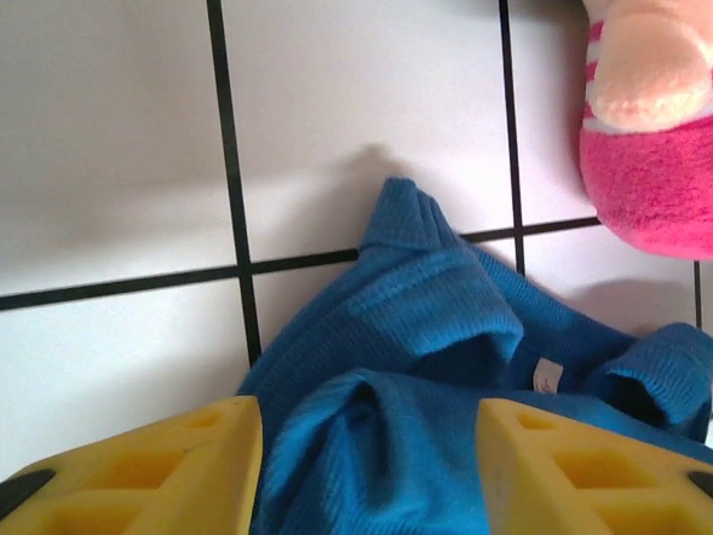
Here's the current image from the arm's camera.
- Hooking the plush doll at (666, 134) and towing it leftward across the picture would take it which way, toward the centre or away from the centre?
- toward the centre
- Should a hand pushing the plush doll toward the gripper rest on its right side, camera's view?
- yes
